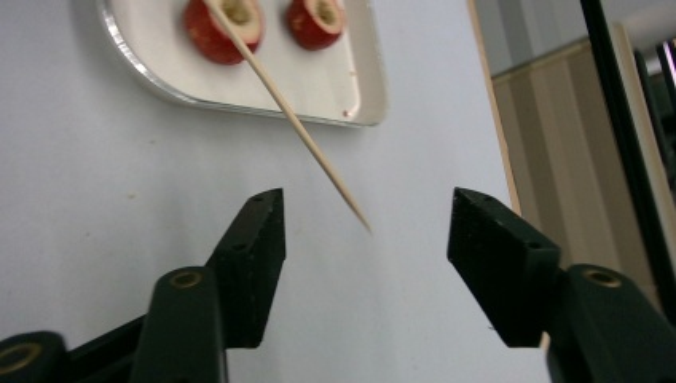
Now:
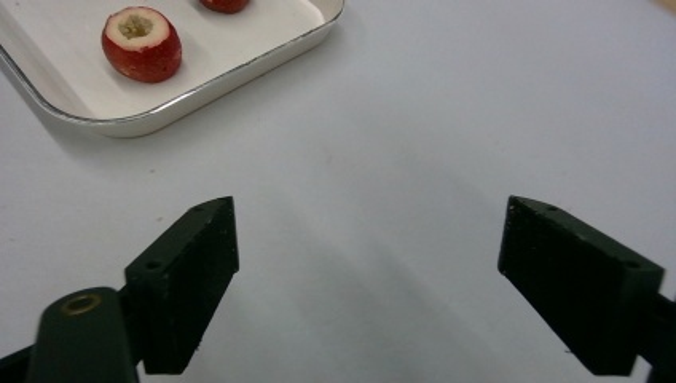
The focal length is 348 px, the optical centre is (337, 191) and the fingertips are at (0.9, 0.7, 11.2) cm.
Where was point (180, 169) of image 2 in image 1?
[177, 158]
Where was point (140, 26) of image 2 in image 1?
[234, 7]
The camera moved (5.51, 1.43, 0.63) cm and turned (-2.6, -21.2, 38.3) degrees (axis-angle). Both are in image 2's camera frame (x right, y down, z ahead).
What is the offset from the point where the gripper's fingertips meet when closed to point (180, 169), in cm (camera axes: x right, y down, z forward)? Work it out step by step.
Same point in image 1: (177, 158)
Lens distortion: small
Without the rotation = (177, 158) rotated by (2.6, 21.2, -38.3) degrees = (315, 204)
Parallax in x = 315 - 180 = 135 px
Pixels from centre = 315 - 337 = -22 px
Depth = (focal length * move right - pixels from centre * move ahead) / parallax = (348 * 5.51 - (-22) * 0.63) / 135 = (1917.48 - (-13.86)) / 135 = 1931.34 / 135 = 14.3 cm
Right of the camera = (x - centre x) * depth / focal length = (180 - 337) * 14.3 / 348 = -6.5 cm
Down from the camera = (y - centre y) * depth / focal length = (169 - 191) * 14.3 / 348 = -0.9 cm
From the fingertips = (right, down, depth) - fingertips = (-6.5, -0.9, 14.3) - (0.9, 0.7, 11.2) = (-7.4, -1.6, 3.1) cm
Is that point where the fingertips would close? no
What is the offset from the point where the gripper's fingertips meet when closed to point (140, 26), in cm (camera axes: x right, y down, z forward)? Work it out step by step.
Same point in image 1: (234, 7)
Lens distortion: small
Without the rotation = (234, 7) rotated by (2.6, 21.2, -38.3) degrees = (267, 63)
Parallax in x = 267 - 140 = 127 px
Pixels from centre = 267 - 337 = -70 px
Depth = (focal length * move right - pixels from centre * move ahead) / parallax = (348 * 5.51 - (-70) * 0.63) / 127 = (1917.48 - (-44.1)) / 127 = 1961.58 / 127 = 15.4 cm
Right of the camera = (x - centre x) * depth / focal length = (140 - 337) * 15.4 / 348 = -8.7 cm
Down from the camera = (y - centre y) * depth / focal length = (26 - 191) * 15.4 / 348 = -7.3 cm
From the fingertips = (right, down, depth) - fingertips = (-8.7, -7.3, 15.4) - (0.9, 0.7, 11.2) = (-9.6, -8.0, 4.2) cm
Is that point where the fingertips would close? no
